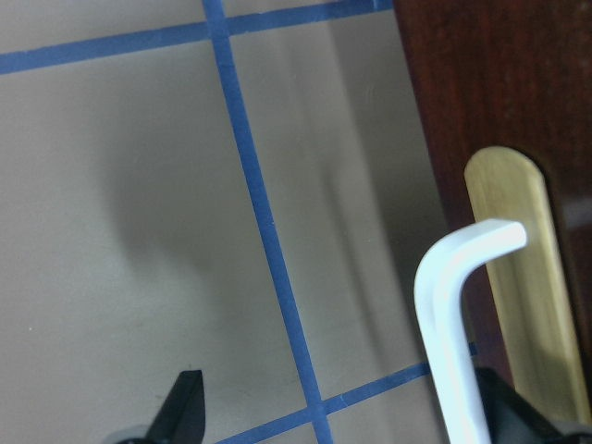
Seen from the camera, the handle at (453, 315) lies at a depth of 5.1 inches.
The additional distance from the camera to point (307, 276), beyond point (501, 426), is 5.8 inches.
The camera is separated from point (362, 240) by 10.9 inches.
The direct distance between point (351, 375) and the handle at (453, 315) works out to 6.6 inches.
